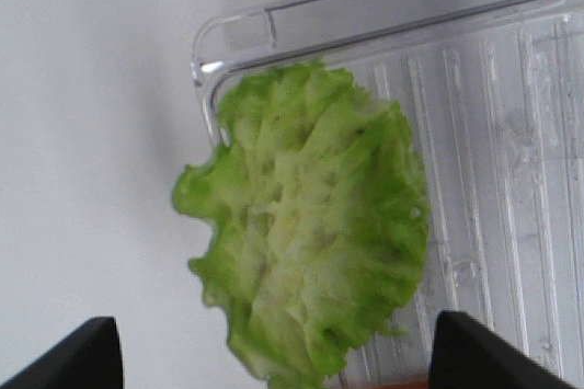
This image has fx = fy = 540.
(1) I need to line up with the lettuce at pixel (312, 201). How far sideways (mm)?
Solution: Right: 12mm
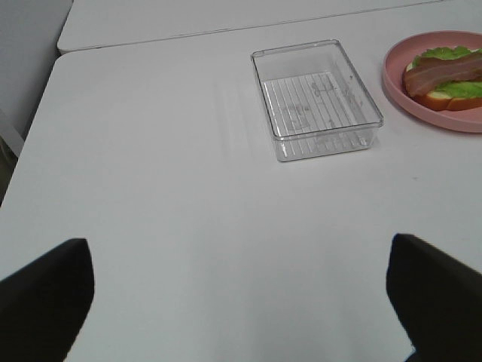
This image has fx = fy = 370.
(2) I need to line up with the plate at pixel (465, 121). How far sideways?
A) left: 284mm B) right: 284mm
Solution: B
